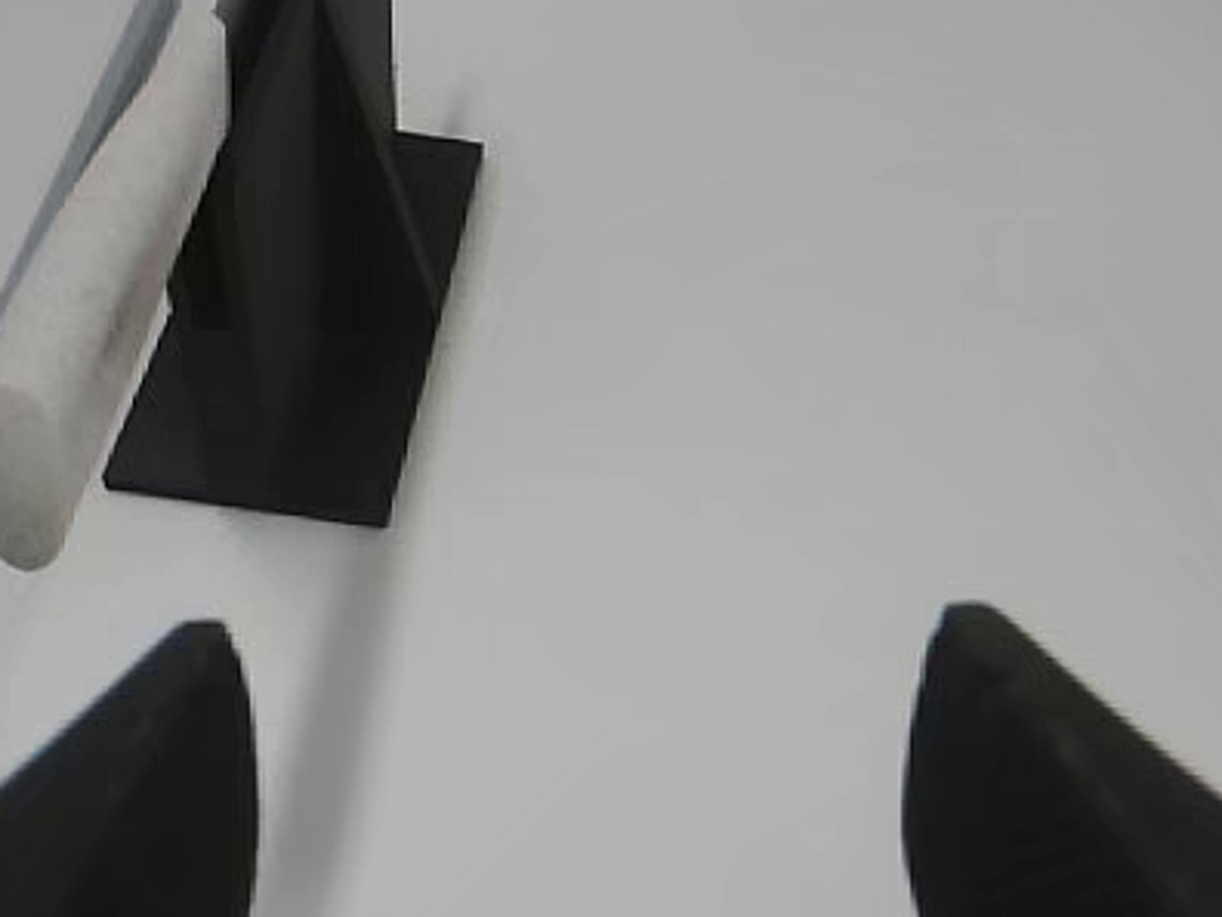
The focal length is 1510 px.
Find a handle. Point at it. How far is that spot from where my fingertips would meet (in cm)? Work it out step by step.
Where the fingertips would meet: at (593, 739), depth ~ 12.1 cm
Handle: at (69, 338), depth ~ 25.3 cm
Ahead = object depth - fingertip depth = 25.3 - 12.1 = 13.2 cm
Right of the fingertips ~ -8.9 cm
Down from the fingertips ~ -3.9 cm
Straight-line distance = sqrt(ahead**2 + right**2 + down**2) = sqrt(13.2**2 + (-8.9)**2 + (-3.9)**2) = 16.4 cm
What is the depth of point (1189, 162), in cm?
53.2
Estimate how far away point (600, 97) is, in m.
0.529
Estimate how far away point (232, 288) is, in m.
0.343
